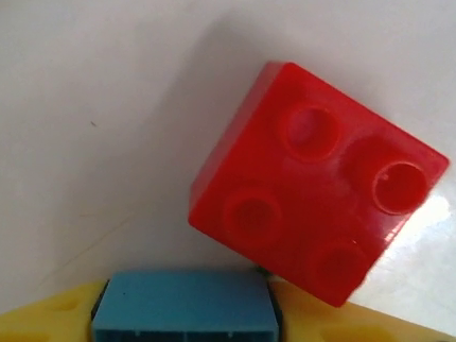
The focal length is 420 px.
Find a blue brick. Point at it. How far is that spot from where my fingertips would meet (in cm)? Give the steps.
Where the fingertips would meet: at (187, 303), depth ≈ 9.4 cm
Blue brick: at (181, 337), depth ≈ 7.4 cm
Forward = object depth − fingertip depth = 7.4 − 9.4 = -2.0 cm
Right of the fingertips ≈ -0.1 cm
Down from the fingertips ≈ -0.1 cm
Total distance = √(forward² + right² + down²) = √((-2.0)² + (-0.1)² + (-0.1)²) = 2.0 cm
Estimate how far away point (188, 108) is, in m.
0.085
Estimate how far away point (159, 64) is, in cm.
8.4
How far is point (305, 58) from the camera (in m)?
0.082
